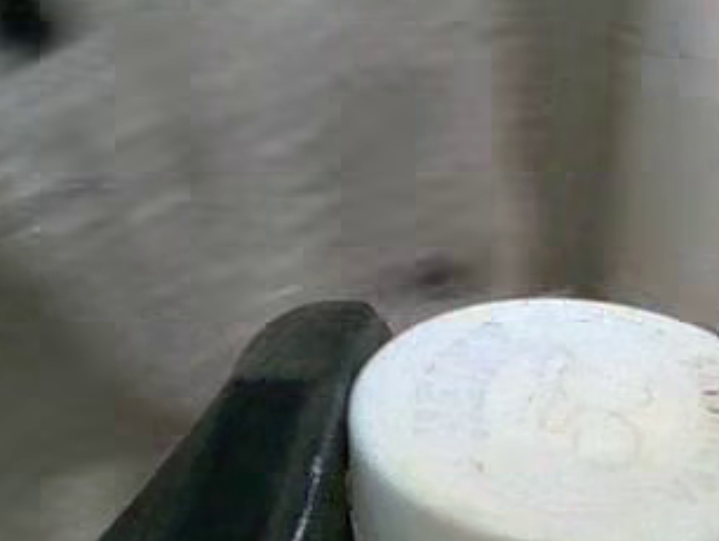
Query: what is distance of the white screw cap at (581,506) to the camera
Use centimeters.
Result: The depth is 6.1 cm.
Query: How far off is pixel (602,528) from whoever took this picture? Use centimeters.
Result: Close to 5.9 cm.
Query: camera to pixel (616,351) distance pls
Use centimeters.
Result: The camera is 7.7 cm from pixel (616,351).
